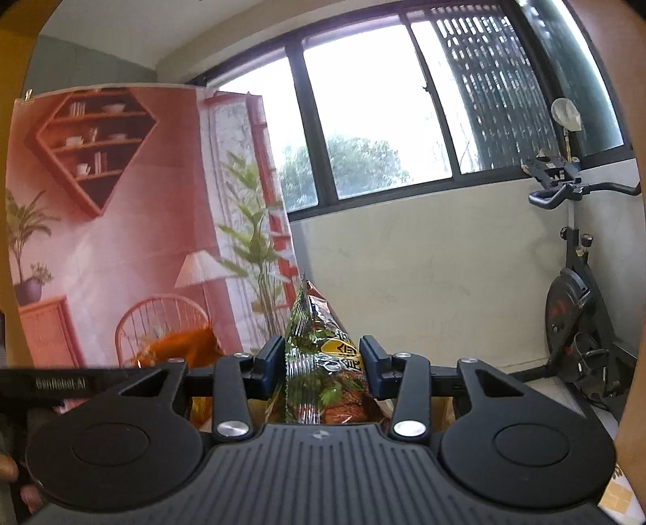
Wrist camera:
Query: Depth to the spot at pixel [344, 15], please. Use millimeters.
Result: 1449 millimeters.
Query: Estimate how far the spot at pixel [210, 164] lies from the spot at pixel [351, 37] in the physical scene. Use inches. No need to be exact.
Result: 50 inches.
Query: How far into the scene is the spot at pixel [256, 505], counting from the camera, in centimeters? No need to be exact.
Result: 4 centimeters.
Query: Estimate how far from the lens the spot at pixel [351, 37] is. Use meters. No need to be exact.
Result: 1.50 meters.
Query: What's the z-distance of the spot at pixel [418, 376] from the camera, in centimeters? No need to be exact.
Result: 8 centimeters.
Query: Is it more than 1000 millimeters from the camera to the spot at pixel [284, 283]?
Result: Yes.
